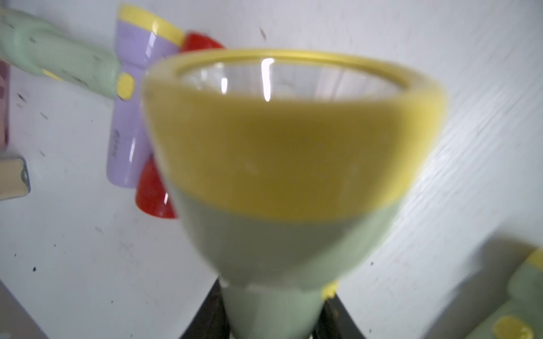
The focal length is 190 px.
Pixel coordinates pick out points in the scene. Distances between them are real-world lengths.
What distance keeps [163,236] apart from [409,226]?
215mm

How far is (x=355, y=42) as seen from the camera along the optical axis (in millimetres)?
132

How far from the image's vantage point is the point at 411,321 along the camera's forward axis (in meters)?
0.14

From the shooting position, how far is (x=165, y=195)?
5.15 inches

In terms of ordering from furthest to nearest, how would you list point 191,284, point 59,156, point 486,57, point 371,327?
point 59,156
point 191,284
point 371,327
point 486,57

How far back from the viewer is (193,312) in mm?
192

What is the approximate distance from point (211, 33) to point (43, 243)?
12.13 inches

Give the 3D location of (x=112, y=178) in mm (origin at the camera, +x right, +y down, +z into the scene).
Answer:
(-124, 10, 149)

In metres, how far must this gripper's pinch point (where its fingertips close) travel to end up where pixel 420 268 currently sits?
0.12

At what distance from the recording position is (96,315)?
22.6cm

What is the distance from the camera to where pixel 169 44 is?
12.9 cm

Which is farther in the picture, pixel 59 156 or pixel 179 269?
pixel 59 156

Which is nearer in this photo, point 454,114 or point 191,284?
point 454,114

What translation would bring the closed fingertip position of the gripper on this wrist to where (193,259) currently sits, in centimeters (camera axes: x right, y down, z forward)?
(-7.4, 3.4, 8.9)

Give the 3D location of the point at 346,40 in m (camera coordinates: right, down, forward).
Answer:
(0.053, -0.082, 0.133)

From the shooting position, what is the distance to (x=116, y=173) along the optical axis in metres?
0.15

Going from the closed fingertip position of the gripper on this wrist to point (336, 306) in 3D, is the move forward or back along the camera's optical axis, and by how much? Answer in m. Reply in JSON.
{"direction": "back", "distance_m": 0.027}

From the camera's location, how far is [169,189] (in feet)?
0.39

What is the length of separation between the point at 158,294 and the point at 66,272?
132 millimetres

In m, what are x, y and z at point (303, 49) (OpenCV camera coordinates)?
(0.025, -0.080, 0.140)

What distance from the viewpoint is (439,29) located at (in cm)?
12.1

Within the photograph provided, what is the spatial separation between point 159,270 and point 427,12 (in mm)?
297

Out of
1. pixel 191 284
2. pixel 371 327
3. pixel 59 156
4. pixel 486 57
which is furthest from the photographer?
pixel 59 156

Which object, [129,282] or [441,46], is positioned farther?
[129,282]

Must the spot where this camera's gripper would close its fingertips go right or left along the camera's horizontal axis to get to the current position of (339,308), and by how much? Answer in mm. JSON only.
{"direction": "right", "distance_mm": 24}

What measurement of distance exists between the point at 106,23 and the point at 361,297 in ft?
1.04

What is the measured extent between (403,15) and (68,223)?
366mm
